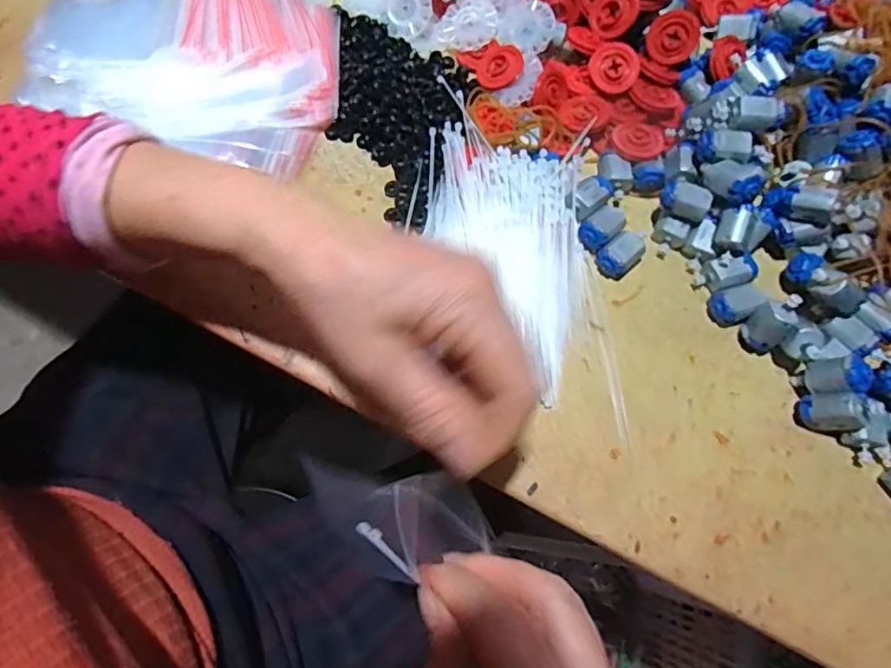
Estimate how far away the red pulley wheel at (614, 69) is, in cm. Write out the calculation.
Edges: (613, 42), (613, 96)
Actual size ≈ 3.7 cm
Size in the image = 96 − 42 = 54 px
Focal length ≈ 560 px
Distance from the camera = focal length × actual size / size in the image = 560 × 3.7 / 54 = 38.4 cm
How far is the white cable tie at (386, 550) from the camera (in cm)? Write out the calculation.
Edges: (359, 522), (419, 578)
Actual size ≈ 3.5 cm
Size in the image = √((419 − 359)² + (578 − 522)²) = 82 px
Distance from the camera = focal length × actual size / size in the image = 560 × 3.5 / 82 = 23.9 cm
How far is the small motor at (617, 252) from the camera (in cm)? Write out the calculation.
Edges: (600, 274), (640, 236)
Actual size ≈ 3.4 cm
Size in the image = √((640 − 600)² + (274 − 236)²) = 55 px
Distance from the camera = focal length × actual size / size in the image = 560 × 3.4 / 55 = 34.6 cm
